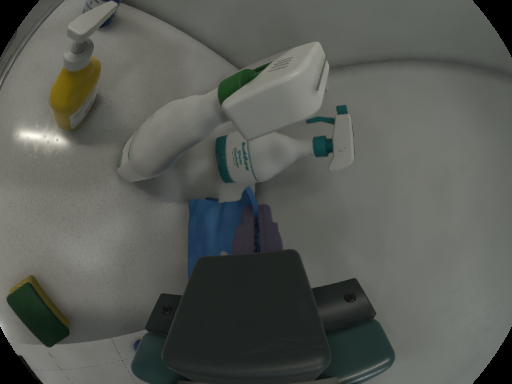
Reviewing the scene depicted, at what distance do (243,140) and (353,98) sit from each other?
0.297 m

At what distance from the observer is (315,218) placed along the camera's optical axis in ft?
1.262

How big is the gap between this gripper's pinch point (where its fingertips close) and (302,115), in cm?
11.4

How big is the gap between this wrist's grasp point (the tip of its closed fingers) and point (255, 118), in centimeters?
10.8

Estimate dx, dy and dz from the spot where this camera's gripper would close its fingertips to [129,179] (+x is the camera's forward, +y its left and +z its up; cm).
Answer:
(2.5, 17.2, 3.7)

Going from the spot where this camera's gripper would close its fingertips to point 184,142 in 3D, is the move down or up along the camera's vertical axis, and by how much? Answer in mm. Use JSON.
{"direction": "up", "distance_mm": 61}

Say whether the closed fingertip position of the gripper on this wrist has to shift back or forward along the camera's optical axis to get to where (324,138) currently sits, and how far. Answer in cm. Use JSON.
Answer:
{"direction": "forward", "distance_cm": 6.8}

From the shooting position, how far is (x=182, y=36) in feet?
0.835

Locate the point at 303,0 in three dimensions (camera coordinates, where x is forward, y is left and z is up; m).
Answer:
(0.174, -0.089, 0.358)

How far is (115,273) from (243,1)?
524 millimetres

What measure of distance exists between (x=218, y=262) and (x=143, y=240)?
26.0 cm

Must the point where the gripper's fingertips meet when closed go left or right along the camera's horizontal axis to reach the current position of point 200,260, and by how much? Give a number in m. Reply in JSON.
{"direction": "left", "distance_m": 0.017}

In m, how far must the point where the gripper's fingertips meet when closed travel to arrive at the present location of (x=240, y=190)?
0.265

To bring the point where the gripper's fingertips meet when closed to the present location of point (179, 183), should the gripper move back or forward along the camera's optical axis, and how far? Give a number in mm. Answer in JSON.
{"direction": "forward", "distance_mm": 125}

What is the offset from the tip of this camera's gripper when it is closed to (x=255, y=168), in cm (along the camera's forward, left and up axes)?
(13.4, 0.2, 6.1)

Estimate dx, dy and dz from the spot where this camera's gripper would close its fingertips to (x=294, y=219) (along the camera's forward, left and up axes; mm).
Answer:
(248, -93, -47)

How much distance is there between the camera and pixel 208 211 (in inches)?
9.00

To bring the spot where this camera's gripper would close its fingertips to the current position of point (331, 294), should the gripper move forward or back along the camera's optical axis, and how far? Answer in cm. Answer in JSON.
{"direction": "back", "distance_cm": 11.7}

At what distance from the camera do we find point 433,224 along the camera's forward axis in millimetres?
220

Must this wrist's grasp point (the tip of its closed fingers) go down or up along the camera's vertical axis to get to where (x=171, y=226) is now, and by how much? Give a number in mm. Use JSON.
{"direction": "down", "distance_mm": 40}
